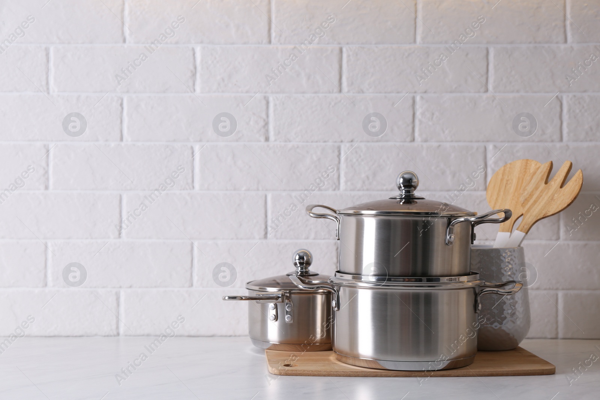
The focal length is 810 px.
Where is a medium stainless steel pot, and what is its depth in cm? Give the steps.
Location: (407, 319)
Endpoints: (290, 277), (515, 292)
Span in the image = sqrt((515 - 290)^2 + (292 - 277)^2) = 225 px
Physical span: about 32.7 cm
Distance = focal length * physical span / span in the image = 810 * 32.7 / 225 = 117.7 cm
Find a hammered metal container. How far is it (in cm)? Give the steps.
Location: (500, 307)
Endpoints: (500, 249), (504, 349)
Span in the image = sqrt((504 - 500)^2 + (349 - 249)^2) = 100 px
Physical span: about 16.4 cm
Distance = focal length * physical span / span in the image = 810 * 16.4 / 100 = 132.8 cm
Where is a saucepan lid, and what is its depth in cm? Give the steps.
Location: (407, 202)
Endpoints: (337, 210), (475, 213)
Span in the image = sqrt((475 - 337)^2 + (213 - 210)^2) = 138 px
Physical span: about 20.3 cm
Distance = focal length * physical span / span in the image = 810 * 20.3 / 138 = 119.2 cm
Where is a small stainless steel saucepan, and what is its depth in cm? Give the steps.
Location: (290, 310)
Endpoints: (250, 281), (330, 345)
Span in the image = sqrt((330 - 250)^2 + (345 - 281)^2) = 102 px
Physical span: about 16.4 cm
Distance = focal length * physical span / span in the image = 810 * 16.4 / 102 = 130.2 cm
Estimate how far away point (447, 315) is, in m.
1.174
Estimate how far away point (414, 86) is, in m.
1.474
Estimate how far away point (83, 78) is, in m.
1.476
